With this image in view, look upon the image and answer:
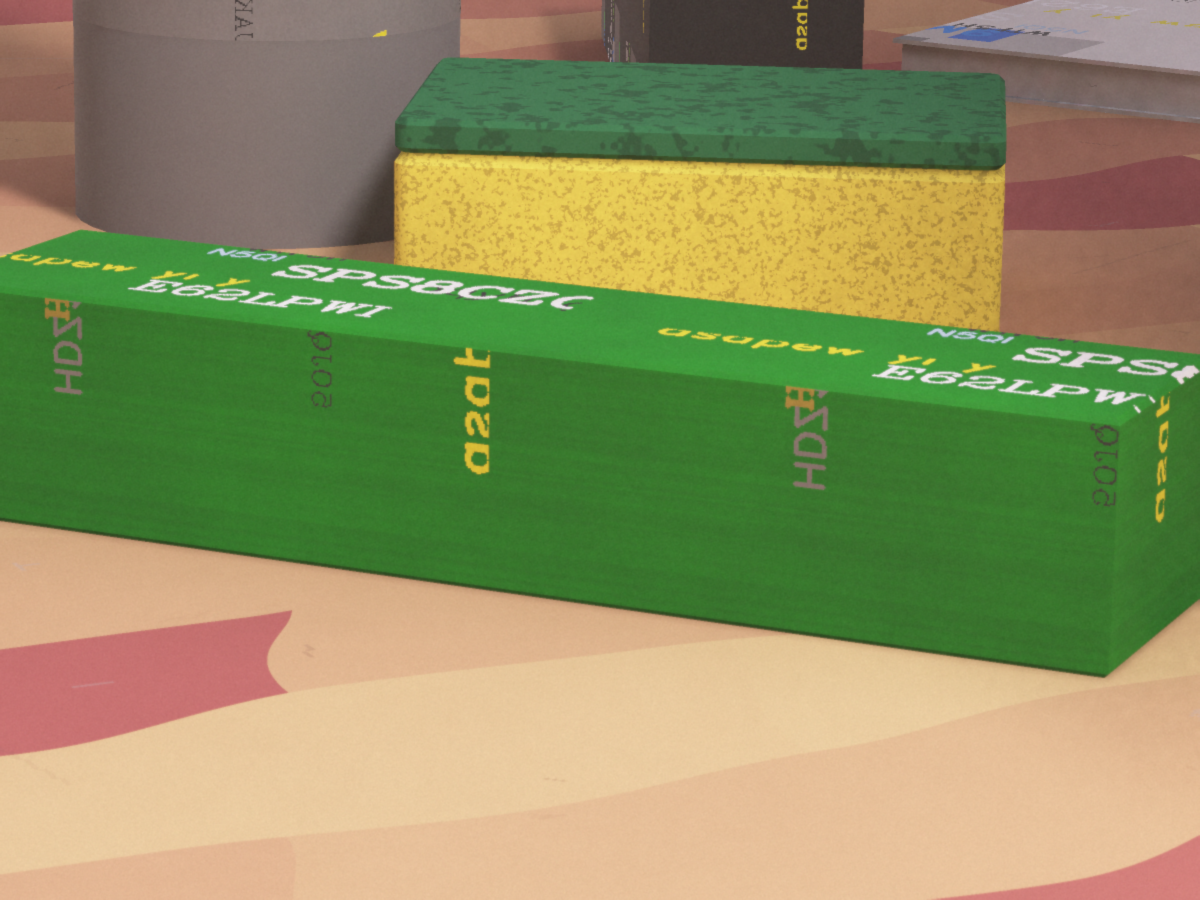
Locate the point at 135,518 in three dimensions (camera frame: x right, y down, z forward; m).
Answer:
(-0.067, 0.010, 0.656)

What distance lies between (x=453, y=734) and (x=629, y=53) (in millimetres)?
443

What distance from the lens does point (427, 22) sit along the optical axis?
86.8 centimetres

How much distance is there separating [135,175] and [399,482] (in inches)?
9.61

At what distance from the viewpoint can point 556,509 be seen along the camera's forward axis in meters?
0.63

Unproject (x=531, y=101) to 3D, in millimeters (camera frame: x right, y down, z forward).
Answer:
(-12, -62, 804)

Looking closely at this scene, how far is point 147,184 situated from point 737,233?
13.7 cm

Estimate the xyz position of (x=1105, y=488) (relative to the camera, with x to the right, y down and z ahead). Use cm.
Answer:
(6.6, 0.5, 59.2)

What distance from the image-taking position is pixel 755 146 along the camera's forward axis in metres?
0.78

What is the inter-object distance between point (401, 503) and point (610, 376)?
3.9cm

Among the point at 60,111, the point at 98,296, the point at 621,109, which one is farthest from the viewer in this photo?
the point at 60,111

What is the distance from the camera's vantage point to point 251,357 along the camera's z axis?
642 mm

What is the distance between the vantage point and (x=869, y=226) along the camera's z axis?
78.2 centimetres

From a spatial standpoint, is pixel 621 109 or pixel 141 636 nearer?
pixel 141 636

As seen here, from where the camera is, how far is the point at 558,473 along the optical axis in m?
0.62

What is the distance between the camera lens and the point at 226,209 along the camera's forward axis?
859 millimetres

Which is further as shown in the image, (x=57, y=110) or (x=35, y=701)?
(x=57, y=110)

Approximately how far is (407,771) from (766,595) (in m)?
0.08

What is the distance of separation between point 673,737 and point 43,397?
13.3cm

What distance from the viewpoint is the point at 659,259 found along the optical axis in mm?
787

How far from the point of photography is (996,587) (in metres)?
0.60

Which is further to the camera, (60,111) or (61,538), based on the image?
(60,111)

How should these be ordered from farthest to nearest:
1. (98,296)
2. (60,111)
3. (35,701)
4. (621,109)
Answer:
(60,111)
(621,109)
(98,296)
(35,701)
